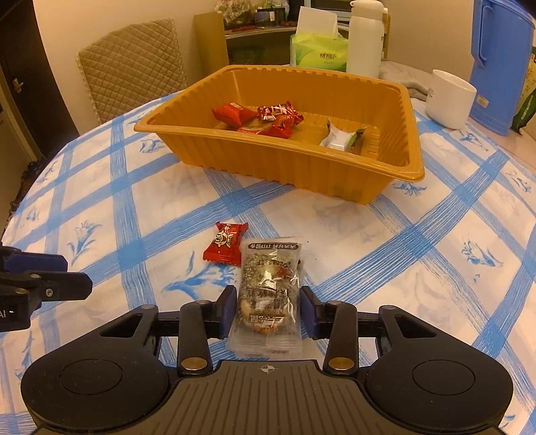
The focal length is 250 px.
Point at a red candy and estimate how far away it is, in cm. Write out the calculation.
Location: (224, 250)
Opposite edges: (221, 263), (229, 223)
Span in the image = sqrt((229 - 221)^2 + (263 - 223)^2) = 41 px
True span ≈ 3.1 cm
Depth = focal length * true span / span in the image = 250 * 3.1 / 41 = 18.9 cm
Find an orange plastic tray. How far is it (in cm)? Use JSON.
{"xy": [356, 101], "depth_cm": 29.4}
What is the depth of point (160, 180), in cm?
26.4
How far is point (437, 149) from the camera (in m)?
0.274
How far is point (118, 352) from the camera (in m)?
0.055
